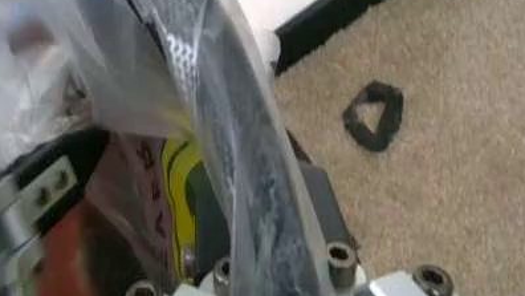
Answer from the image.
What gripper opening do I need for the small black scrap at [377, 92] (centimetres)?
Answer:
Around 5.7 cm.
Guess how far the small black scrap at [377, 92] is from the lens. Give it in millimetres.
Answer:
Around 488 mm.
